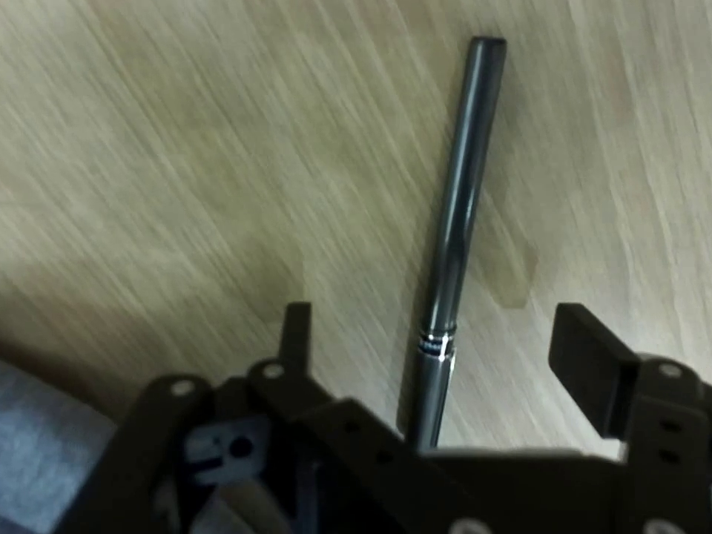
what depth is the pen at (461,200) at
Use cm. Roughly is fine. 15
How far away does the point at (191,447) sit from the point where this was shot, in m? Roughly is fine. 0.10
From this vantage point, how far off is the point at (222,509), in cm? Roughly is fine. 15
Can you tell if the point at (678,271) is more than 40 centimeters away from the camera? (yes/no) no
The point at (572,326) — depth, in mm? 153
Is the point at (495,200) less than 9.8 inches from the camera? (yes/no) yes
